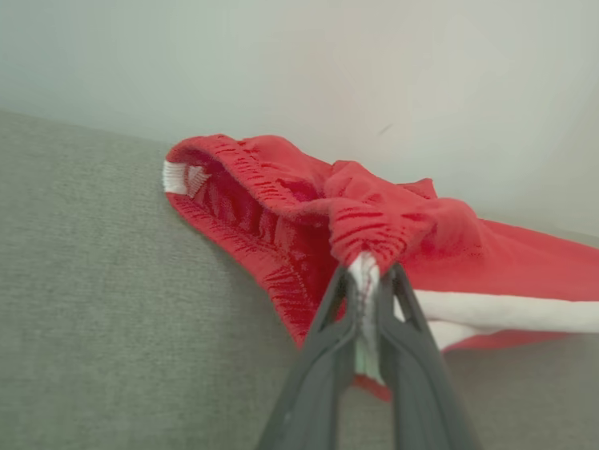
extra camera distance the spot at [334, 152] compared to the spot at [66, 230] (inches) ... 11.0
the spot at [334, 152] to the spot at [232, 358] straight line (inches) ... 13.8
the spot at [484, 49] distance to camera (inches) ... 16.7
